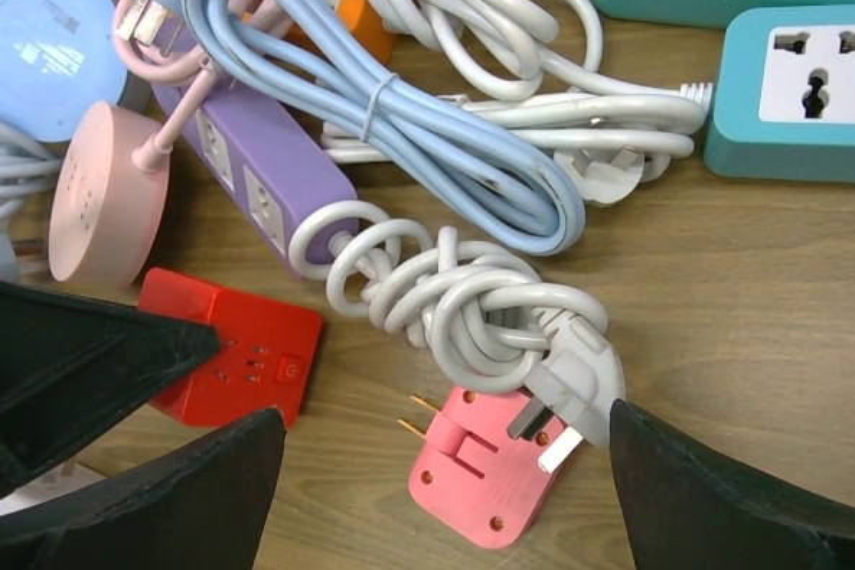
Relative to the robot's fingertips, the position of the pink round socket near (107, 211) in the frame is higher.
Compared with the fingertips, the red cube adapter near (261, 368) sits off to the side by 3.4 in to the left.
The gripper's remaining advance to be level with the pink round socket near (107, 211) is 5.8 in.
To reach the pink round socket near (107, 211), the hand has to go left.
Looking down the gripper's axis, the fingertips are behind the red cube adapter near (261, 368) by 3.1 in.
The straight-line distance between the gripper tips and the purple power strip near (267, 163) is 6.4 in.
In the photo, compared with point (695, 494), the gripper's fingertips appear higher.
